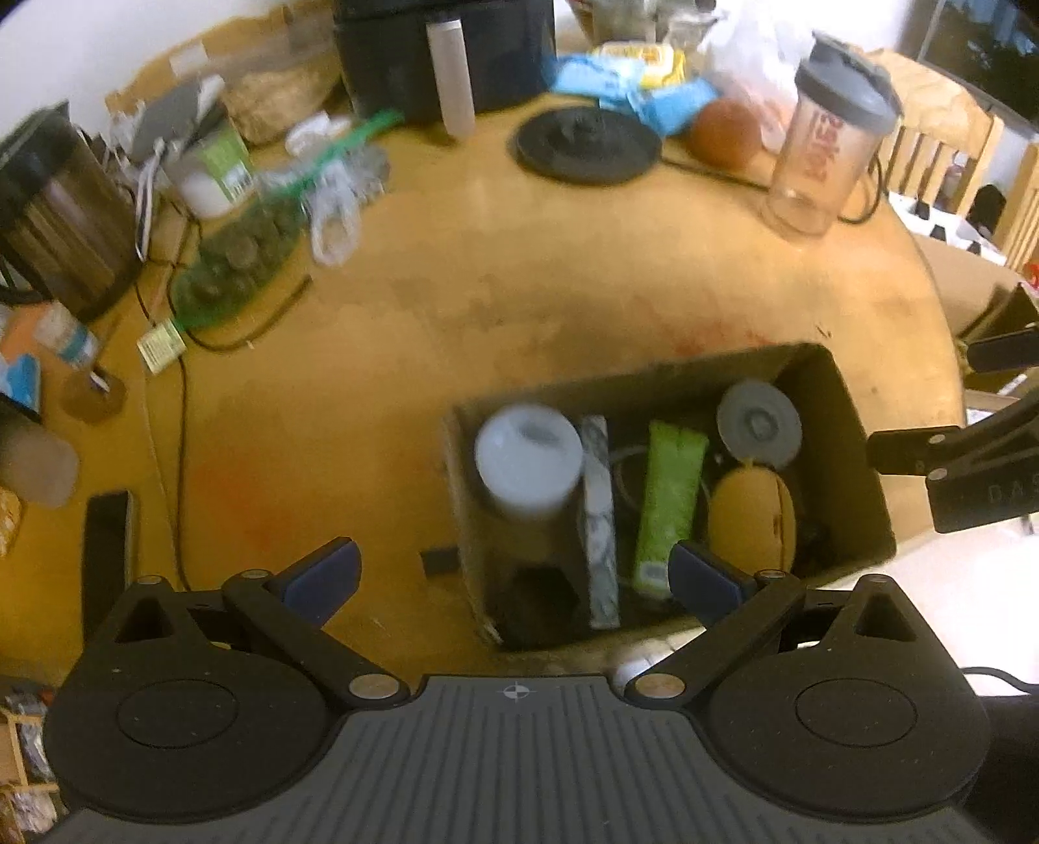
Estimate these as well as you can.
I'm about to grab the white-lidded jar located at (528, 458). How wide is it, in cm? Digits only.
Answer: 5.5
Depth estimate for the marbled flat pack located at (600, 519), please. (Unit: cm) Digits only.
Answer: 25.6
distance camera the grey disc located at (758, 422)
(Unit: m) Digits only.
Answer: 0.267
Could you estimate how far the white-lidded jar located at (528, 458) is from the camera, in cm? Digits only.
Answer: 24.6
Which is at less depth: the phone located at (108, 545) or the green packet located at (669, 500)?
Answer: green packet
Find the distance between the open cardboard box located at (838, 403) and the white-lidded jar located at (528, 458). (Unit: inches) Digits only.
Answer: 7.5
